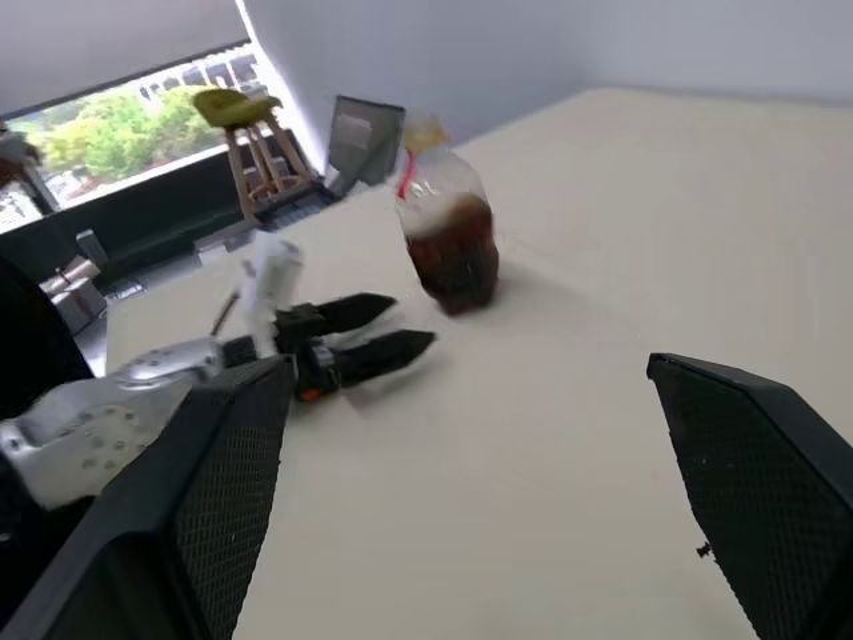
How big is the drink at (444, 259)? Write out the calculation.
Actual span ≈ 6.0 cm
Endpoints: (416, 268), (493, 245)
Apparent span = √((493 − 416)² + (268 − 245)²) = 80 px
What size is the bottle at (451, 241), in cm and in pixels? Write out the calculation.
Actual span ≈ 14.6 cm
Endpoints: (419, 118), (470, 309)
Apparent span = √((470 − 419)² + (309 − 118)²) = 198 px
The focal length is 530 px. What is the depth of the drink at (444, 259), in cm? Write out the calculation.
Distance = focal length × actual span / apparent span = 530 × 6.0 / 80 = 39.8 cm
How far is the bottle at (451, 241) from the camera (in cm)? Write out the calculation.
Distance = focal length × actual span / apparent span = 530 × 14.6 / 198 = 39.1 cm
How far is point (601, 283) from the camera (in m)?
0.392
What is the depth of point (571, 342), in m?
0.350
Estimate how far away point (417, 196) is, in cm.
38.0
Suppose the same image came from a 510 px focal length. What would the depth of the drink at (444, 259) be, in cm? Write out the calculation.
Distance = focal length × actual span / apparent span = 510 × 6.0 / 80 = 38.2 cm
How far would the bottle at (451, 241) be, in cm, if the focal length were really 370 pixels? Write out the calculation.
Distance = focal length × actual span / apparent span = 370 × 14.6 / 198 = 27.3 cm
